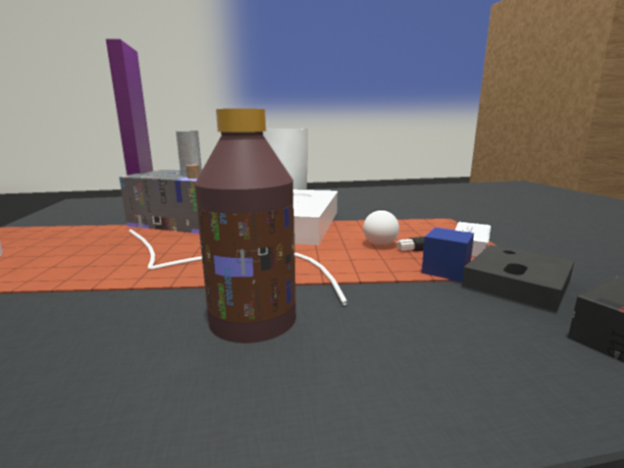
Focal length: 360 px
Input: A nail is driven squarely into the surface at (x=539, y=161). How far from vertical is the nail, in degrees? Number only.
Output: 90
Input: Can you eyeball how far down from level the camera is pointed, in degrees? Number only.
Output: 17
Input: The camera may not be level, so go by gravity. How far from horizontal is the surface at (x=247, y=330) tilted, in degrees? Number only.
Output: 90
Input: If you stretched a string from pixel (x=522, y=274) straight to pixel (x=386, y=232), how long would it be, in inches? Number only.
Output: 5
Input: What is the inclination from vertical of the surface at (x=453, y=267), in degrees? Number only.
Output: 0
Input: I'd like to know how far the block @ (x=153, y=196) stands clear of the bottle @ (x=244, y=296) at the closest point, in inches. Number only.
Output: 8
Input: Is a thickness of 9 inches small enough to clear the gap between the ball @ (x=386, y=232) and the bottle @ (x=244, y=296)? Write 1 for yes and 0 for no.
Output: 0
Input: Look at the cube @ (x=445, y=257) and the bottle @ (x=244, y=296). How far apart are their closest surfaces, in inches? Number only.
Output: 5
